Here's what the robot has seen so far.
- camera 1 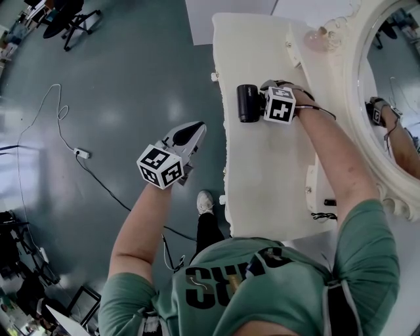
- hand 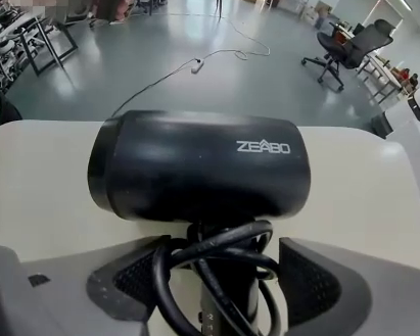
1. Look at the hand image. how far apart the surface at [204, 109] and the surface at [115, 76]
~3.2 ft
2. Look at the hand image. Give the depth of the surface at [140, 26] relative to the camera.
~5.5 ft
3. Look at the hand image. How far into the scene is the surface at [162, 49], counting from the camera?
~4.8 ft
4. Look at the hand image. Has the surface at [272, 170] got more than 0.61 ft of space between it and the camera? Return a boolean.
false
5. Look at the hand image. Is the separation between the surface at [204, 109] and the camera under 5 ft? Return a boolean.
true
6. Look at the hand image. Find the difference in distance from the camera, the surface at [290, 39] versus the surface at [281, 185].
~6.1 ft
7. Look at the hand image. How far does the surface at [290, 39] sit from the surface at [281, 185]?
~10.5 ft
